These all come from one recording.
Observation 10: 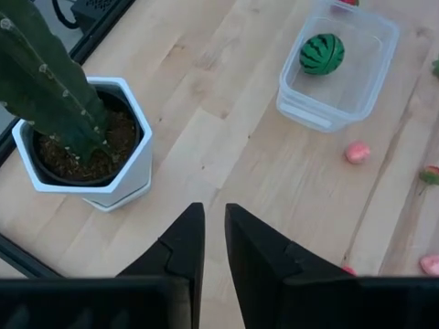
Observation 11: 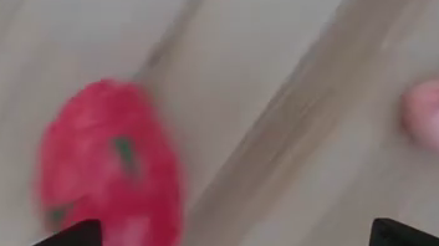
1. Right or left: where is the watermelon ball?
left
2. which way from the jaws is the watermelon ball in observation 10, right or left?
right
